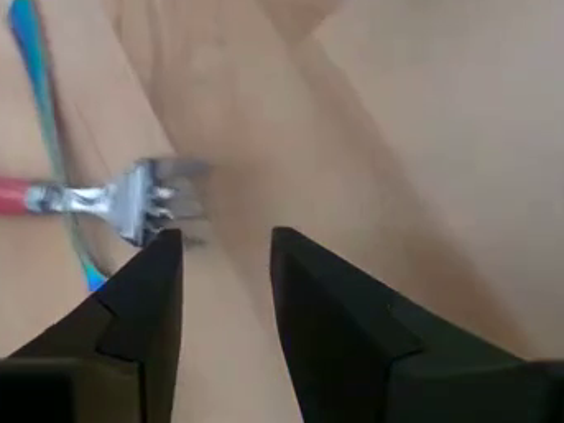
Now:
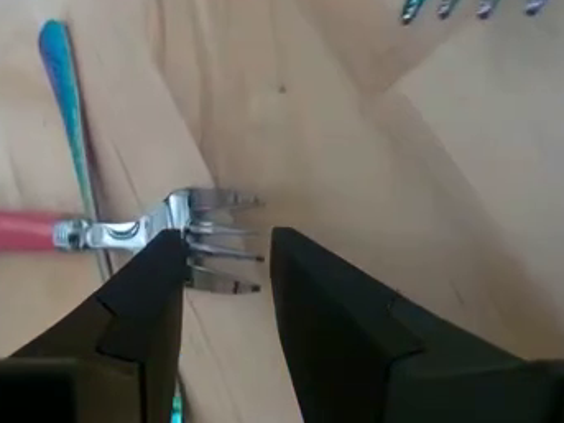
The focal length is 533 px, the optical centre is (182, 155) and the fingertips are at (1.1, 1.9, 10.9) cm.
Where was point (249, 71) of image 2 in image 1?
[193, 32]
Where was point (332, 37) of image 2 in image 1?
out of view
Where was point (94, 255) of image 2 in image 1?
[63, 218]
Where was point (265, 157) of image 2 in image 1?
[208, 108]
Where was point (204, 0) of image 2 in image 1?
out of view
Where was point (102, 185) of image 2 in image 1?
[69, 150]
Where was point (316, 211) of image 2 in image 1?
[261, 175]
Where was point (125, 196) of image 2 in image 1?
[89, 157]
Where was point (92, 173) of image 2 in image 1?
[60, 140]
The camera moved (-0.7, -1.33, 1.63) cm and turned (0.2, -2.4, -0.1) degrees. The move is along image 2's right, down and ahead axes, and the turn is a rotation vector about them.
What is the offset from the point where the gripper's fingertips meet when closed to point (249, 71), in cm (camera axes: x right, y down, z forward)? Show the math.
Match in image 1: (193, 32)
Lens distortion: small
Without the rotation = (193, 32) rotated by (-0.2, 2.4, 0.1) degrees = (216, 34)
Parallax in y = 34 − 71 = -37 px
Pixels from centre = 34 − 155 = -121 px
Depth = (focal length × move down − pixels from centre × move ahead) / parallax = (533 × (-1.33) − (-121) × 1.63) / (-37) = (-708.89 − (-197.23)) / (-37) = -511.66 / (-37) = 13.8 cm
Right of the camera = (x − centre x) × depth / focal length = (249 − 182) × 13.8 / 533 = 1.7 cm
Down from the camera = (y − centre y) × depth / focal length = (71 − 155) × 13.8 / 533 = -2.2 cm
From the fingertips = (right, down, depth) − fingertips = (1.7, -2.2, 13.8) − (1.1, 1.9, 10.9) = (0.6, -4.1, 2.9) cm
Between the fingers? no
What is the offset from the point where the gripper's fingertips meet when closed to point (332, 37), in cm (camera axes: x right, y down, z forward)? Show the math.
Match in image 1: out of view, so can't triangulate
Depth ≈ 11.8 cm
Right of the camera = (x − centre x) × depth / focal length = (332 − 182) × 11.8 / 533 = 3.3 cm
Down from the camera = (y − centre y) × depth / focal length = (37 − 155) × 11.8 / 533 = -2.6 cm
From the fingertips = (right, down, depth) − fingertips = (3.3, -2.6, 11.8) − (1.1, 1.9, 10.9) = (2.2, -4.5, 0.9) cm
Between the fingers? no
